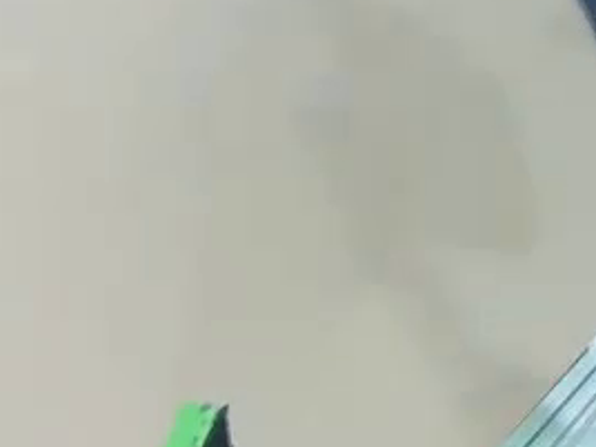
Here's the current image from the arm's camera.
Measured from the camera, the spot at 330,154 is 66.4 cm away.
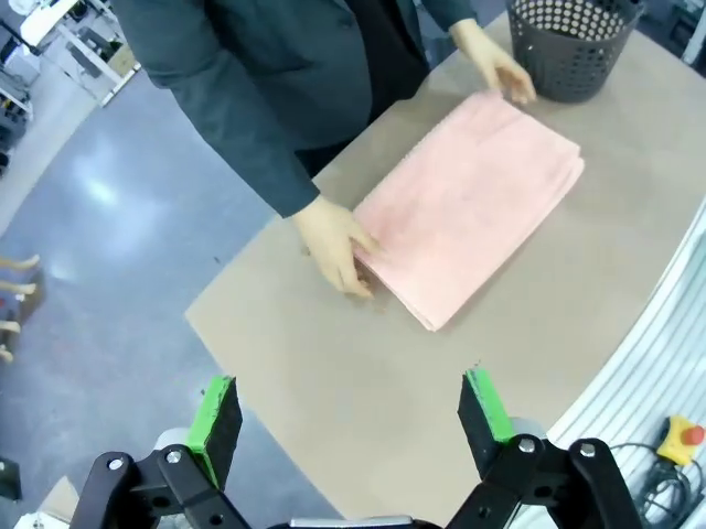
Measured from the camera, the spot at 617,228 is 57.8 cm away.
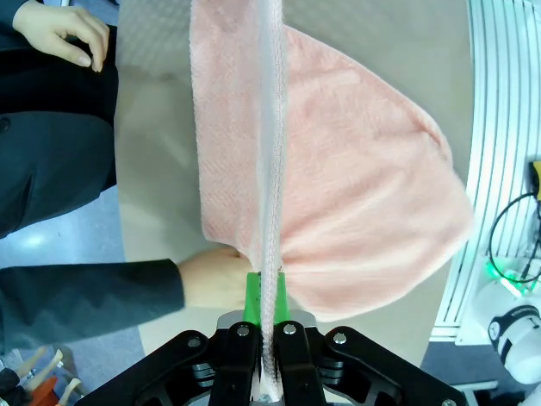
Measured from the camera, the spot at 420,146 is 42.0 cm away.
